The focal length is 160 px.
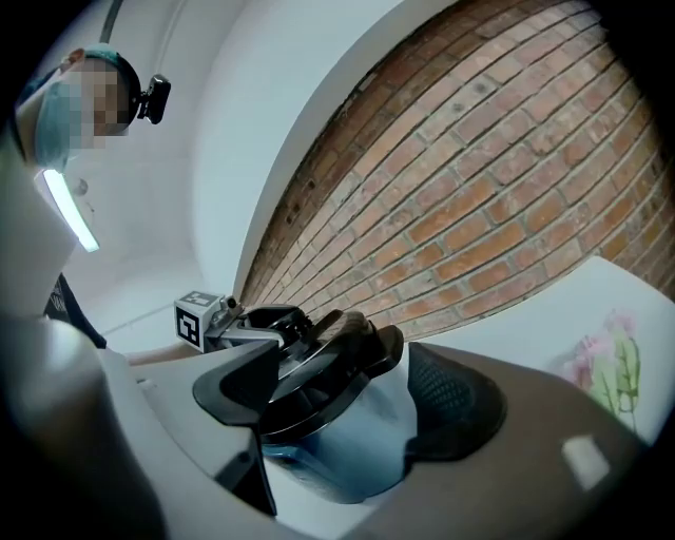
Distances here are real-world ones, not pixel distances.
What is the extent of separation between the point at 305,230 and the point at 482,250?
0.569 meters

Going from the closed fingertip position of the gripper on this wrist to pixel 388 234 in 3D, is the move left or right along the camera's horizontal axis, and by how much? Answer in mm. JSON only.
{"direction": "right", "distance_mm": 142}

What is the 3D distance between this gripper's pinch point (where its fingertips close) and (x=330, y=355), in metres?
0.058

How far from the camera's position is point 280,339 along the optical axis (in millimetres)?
191

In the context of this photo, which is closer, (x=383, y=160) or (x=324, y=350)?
(x=324, y=350)

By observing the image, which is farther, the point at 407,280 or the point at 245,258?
the point at 245,258

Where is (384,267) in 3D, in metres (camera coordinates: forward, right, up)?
(0.455, 0.132, -0.004)

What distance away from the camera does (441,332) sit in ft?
1.302

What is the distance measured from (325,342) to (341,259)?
0.380 meters

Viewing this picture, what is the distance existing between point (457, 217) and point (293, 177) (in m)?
0.563

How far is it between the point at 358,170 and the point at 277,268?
2.076 ft

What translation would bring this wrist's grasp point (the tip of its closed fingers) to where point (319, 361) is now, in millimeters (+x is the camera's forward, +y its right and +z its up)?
(42, -14, -45)

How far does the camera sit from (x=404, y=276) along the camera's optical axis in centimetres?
42.7

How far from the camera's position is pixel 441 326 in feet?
1.294

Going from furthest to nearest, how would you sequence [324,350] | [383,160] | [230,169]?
[230,169]
[383,160]
[324,350]

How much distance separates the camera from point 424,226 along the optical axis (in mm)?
356

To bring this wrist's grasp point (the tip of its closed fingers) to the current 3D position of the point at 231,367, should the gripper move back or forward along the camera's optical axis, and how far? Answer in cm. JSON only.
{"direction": "back", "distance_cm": 6.0}

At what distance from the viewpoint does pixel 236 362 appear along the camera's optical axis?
51mm

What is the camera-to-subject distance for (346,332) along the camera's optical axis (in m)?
0.185

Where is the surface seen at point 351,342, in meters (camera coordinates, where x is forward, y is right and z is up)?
(0.170, 0.014, -0.086)

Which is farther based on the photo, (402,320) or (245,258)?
(245,258)

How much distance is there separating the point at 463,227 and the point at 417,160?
0.190m

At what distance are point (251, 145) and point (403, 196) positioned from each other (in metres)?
0.542

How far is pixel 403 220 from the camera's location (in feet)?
1.261

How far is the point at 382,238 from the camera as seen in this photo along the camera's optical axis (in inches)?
17.07

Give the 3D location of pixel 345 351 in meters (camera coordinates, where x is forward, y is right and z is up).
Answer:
(0.155, 0.006, -0.090)

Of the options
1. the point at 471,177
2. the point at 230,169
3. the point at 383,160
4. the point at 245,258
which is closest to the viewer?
the point at 471,177
